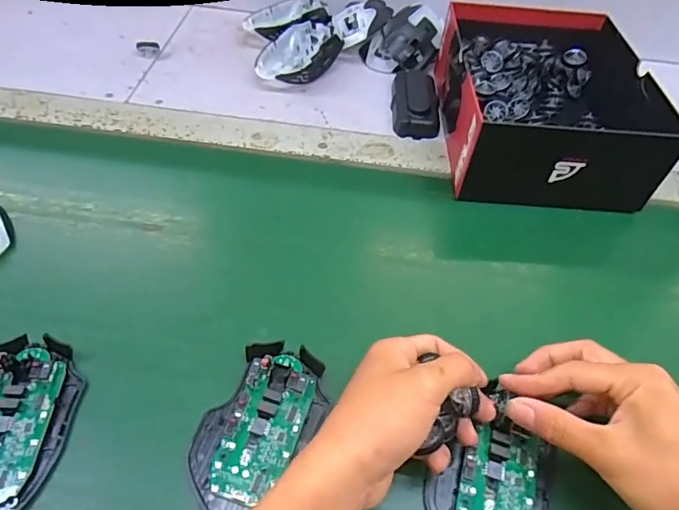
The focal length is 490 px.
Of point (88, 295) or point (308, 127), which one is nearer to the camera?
point (88, 295)

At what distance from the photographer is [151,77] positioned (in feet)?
1.90

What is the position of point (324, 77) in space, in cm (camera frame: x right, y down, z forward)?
(-1.8, -21.9, 60.1)

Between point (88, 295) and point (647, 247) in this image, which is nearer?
point (88, 295)

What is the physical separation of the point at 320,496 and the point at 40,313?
0.27m

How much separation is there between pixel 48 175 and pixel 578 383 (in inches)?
18.71

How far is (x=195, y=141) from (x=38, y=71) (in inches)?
9.11

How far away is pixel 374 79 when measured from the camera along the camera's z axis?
60.2cm

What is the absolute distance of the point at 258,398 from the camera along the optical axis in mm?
328

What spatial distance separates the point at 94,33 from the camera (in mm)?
632

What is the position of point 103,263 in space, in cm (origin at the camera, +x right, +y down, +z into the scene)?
(-19.9, 0.7, 41.0)

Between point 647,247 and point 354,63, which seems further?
point 354,63

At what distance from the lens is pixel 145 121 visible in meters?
0.52

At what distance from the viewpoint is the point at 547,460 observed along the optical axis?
1.056ft

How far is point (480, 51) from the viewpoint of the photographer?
581 millimetres

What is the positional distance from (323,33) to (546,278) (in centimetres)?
42.2

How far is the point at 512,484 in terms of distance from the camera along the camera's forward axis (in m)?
0.31

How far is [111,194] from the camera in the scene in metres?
0.45

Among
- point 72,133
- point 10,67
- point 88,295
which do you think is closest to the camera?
point 88,295

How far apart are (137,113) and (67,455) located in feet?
1.19

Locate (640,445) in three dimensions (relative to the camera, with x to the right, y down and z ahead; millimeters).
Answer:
(162, 102, 262)

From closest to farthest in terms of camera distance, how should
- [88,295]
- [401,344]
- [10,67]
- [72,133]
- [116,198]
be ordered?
[401,344], [88,295], [116,198], [72,133], [10,67]

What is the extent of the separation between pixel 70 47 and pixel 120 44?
59 mm
